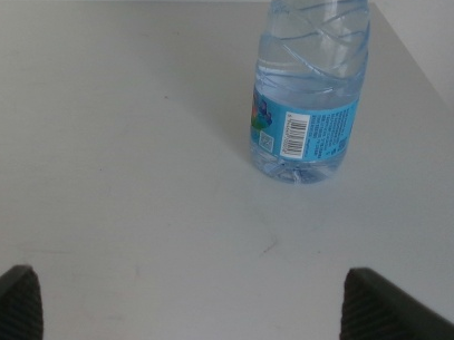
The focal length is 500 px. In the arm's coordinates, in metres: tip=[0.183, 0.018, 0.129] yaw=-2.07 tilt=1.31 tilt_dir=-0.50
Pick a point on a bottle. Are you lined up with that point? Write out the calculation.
Bottle: pixel (310, 71)
Where the gripper would land if it went straight down: below the picture
Gap right in the picture: about 0.076 m
Gap up in the picture: about 0.192 m
Picture right, in the arm's axes = (cos(yaw), sin(yaw)) = (cos(-2.07), sin(-2.07)) = (-0.479, -0.878)
Picture up, in the arm's axes = (-sin(yaw), cos(yaw)) = (0.878, -0.479)
Move = gap right * picture right + gap up * picture up = 0.076 * (-0.479, -0.878) + 0.192 * (0.878, -0.479) = (0.132, -0.159) m
New position = tip + move = (0.183, 0.018) + (0.132, -0.159) = (0.315, -0.141) m
Length of the move = sqrt(0.132^2 + (-0.159)^2) = 0.207 m
Lined up (within 0.02 m)? 0.207 >= 0.02, so no
